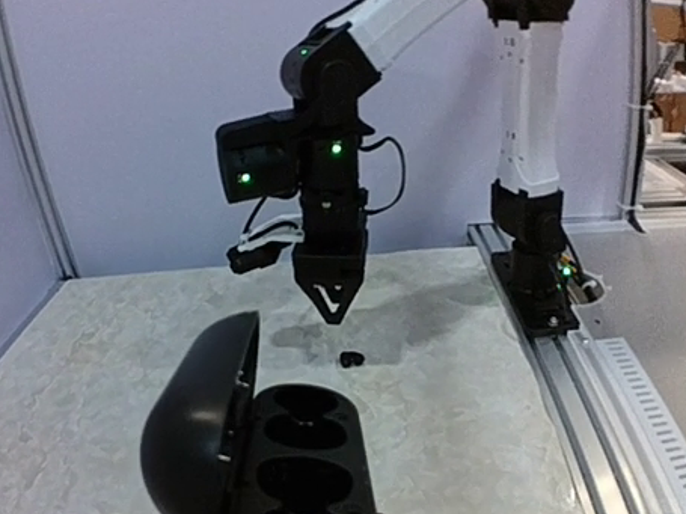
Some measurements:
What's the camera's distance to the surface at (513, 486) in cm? 38.9
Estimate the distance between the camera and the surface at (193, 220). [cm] 84.1
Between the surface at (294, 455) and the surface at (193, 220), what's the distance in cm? 79.9
